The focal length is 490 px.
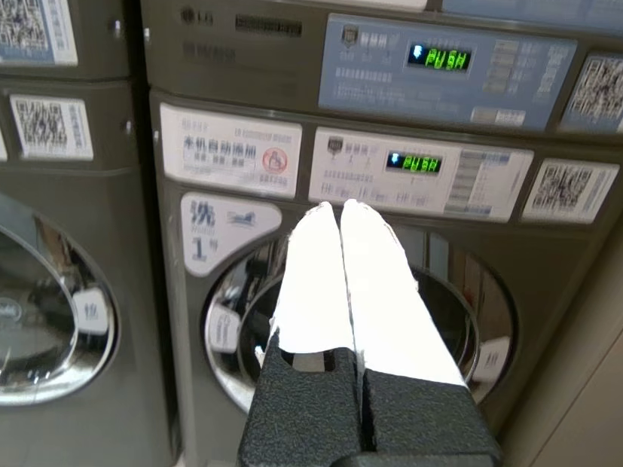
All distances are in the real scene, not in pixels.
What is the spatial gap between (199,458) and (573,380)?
2.652ft

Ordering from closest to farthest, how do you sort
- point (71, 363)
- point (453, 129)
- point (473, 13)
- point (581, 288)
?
point (473, 13), point (453, 129), point (581, 288), point (71, 363)

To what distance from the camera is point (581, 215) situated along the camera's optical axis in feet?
2.302

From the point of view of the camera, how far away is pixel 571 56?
1.856 feet

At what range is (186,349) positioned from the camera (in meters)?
0.912

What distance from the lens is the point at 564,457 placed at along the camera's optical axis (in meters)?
1.015

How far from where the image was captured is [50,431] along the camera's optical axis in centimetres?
107.6

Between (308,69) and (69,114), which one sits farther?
(69,114)

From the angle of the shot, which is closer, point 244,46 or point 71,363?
point 244,46

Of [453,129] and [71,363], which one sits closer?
[453,129]

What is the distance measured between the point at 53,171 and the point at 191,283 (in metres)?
0.269

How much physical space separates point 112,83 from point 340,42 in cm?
31.4

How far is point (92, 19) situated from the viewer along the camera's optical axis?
0.598 m

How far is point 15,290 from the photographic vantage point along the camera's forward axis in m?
0.850

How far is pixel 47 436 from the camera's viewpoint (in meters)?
1.084

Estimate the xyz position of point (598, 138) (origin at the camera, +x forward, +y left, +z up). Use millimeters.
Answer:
(630, -364, 121)

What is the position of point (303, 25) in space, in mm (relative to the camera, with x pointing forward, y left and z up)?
(558, 9, 236)

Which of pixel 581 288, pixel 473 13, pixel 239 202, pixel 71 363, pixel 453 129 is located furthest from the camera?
pixel 71 363

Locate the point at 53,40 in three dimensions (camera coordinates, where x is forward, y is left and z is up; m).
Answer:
(0.603, 0.323, 0.242)

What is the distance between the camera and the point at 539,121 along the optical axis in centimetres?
61.3

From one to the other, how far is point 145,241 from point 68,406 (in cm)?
47.2

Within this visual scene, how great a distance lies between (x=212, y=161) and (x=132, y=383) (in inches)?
22.72

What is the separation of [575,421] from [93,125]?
39.63 inches
